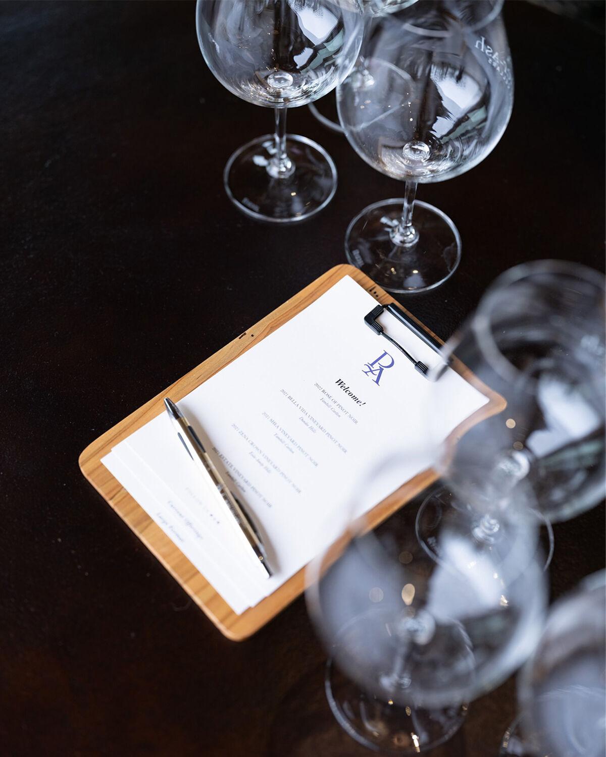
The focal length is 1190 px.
Q: Straight-line distance, the pen at column 219, row 484 to the clipboard at column 191, row 382? Write numbers in words.
A: eight centimetres
Q: Straight-line distance, the wine glass base at column 475, row 528 to the black metal clip at column 413, row 328? Write numbers in words.
A: fourteen centimetres
Q: Straight-line distance, the empty wine glass at column 419, row 628 to the white paper menu at column 292, row 440? Write numbers in words.
A: sixteen centimetres
Q: Let me know the depth of the pen at column 219, row 484. Write numbers in words.
A: seventy-one centimetres
Q: Need the bigger of the pen at column 219, row 484 and the clipboard at column 191, row 382.
A: the clipboard
Q: Which lies at a shorter distance from the camera: the clipboard at column 191, row 382 or the empty wine glass at column 419, row 628?
A: the empty wine glass
Q: To pick up the clipboard at column 191, row 382, how wide is it across? Write numbers in words.
A: fifteen centimetres
Q: width of the empty wine glass at column 419, row 628? Write numbers in words.
A: eleven centimetres
